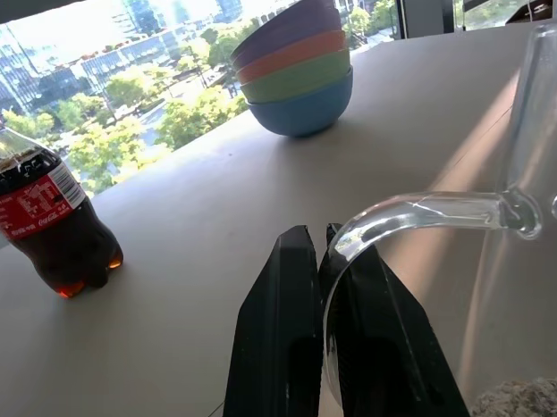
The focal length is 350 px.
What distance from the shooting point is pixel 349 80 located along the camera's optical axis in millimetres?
377

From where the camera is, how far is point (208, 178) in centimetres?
39.7

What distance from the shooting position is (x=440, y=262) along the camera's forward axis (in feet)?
0.591

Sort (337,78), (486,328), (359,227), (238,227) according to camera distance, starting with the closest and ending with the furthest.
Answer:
(359,227) → (486,328) → (238,227) → (337,78)

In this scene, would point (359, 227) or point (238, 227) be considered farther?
point (238, 227)

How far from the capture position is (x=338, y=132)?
1.257 ft

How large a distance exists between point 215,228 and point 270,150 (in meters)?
0.141

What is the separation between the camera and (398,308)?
0.066 m

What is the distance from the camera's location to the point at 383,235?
8.0cm

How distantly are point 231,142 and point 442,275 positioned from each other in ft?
1.185

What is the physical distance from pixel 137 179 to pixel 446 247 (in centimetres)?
40.6

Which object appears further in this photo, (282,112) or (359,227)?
(282,112)

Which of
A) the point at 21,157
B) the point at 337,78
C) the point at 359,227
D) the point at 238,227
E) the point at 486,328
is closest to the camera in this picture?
the point at 359,227

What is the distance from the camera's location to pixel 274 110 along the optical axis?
1.226 feet

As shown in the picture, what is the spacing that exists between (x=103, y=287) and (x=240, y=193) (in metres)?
0.143

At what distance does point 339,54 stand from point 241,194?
174 mm

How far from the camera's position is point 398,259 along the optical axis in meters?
0.194

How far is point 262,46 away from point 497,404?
1.082 feet

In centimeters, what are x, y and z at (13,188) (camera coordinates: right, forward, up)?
(-17.0, 22.3, 1.3)

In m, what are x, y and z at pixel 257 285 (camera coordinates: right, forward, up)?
(-0.004, 0.072, -0.016)

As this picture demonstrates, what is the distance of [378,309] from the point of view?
0.213 feet

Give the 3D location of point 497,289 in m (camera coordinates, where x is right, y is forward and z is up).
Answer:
(0.099, 0.156, -0.037)

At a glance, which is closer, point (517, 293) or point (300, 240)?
point (300, 240)
